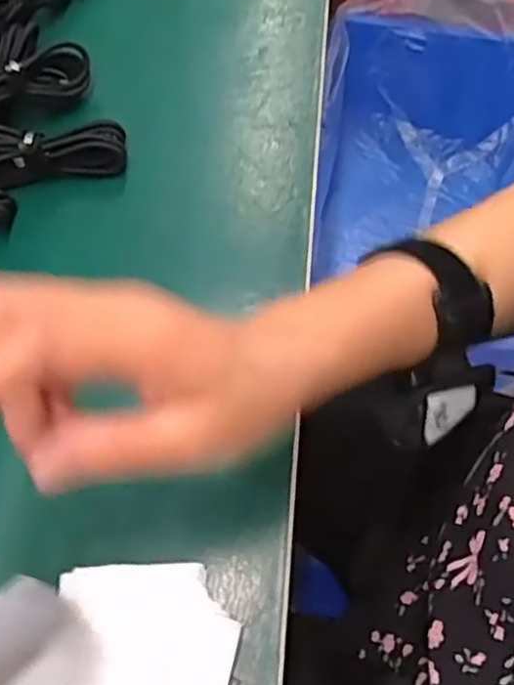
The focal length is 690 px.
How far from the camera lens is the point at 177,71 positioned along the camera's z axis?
53.3 centimetres

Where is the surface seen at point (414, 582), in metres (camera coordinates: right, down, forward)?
(0.090, 0.137, 0.388)

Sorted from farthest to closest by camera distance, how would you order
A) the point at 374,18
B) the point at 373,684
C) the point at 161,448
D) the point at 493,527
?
the point at 374,18, the point at 373,684, the point at 493,527, the point at 161,448

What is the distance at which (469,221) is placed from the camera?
0.362 metres

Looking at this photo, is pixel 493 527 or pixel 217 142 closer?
pixel 493 527

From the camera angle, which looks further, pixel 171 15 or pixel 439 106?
pixel 439 106

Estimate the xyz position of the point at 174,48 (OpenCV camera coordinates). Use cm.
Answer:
(-6.4, -22.4, 54.4)

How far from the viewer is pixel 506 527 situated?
26.1 centimetres

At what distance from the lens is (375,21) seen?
1.246m

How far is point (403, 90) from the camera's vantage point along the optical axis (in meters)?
1.347

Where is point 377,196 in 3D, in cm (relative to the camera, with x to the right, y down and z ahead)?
(22.9, -27.6, 136.0)

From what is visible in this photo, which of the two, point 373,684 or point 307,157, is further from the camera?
point 307,157

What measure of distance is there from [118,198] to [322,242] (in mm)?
846

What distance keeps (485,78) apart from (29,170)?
1.069 m

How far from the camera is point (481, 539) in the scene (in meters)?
0.277

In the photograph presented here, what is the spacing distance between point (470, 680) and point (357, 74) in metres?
1.261

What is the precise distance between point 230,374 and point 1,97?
314 millimetres

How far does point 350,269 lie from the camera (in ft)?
4.336

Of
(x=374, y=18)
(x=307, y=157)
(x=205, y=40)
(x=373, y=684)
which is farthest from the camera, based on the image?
(x=374, y=18)

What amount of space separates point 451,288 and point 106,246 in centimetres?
25.0

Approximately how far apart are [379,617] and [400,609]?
16mm

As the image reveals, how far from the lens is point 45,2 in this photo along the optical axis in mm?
520

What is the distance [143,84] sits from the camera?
20.78 inches
